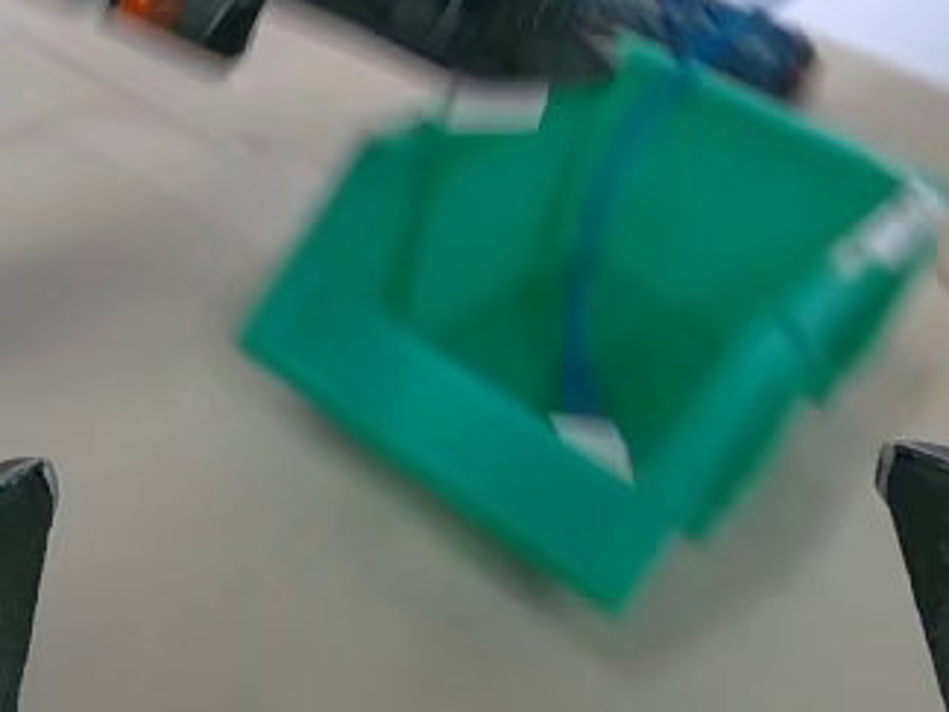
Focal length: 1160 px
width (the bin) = 4.5 in
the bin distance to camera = 10.9 in
